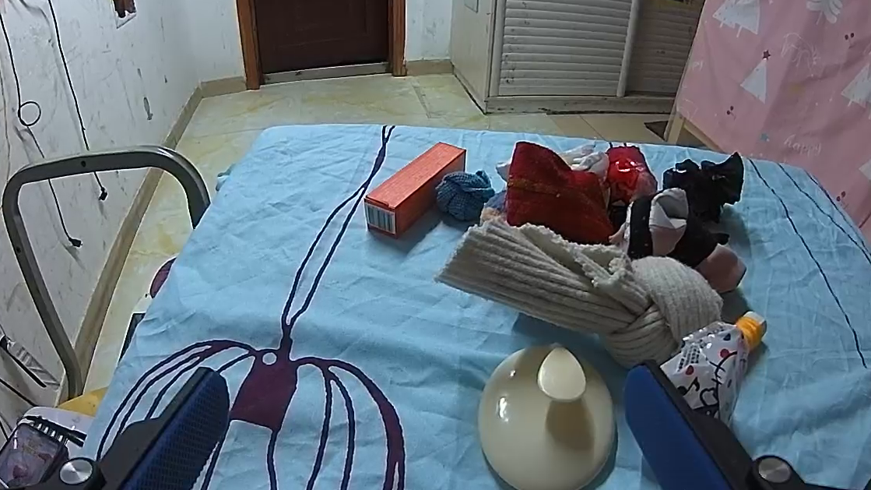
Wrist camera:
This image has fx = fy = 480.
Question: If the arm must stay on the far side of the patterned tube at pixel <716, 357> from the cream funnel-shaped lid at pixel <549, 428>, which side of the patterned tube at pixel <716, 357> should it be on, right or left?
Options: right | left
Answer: right

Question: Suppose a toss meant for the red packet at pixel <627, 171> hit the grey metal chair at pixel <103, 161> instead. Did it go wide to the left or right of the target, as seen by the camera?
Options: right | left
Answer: left

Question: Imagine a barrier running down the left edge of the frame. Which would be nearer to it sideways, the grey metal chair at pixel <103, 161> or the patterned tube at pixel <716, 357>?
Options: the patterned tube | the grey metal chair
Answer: the grey metal chair

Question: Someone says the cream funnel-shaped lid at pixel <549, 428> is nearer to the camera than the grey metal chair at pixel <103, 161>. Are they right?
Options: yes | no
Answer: yes

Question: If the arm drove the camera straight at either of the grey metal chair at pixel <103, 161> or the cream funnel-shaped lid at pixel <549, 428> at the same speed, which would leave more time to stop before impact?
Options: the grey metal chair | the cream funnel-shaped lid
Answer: the grey metal chair

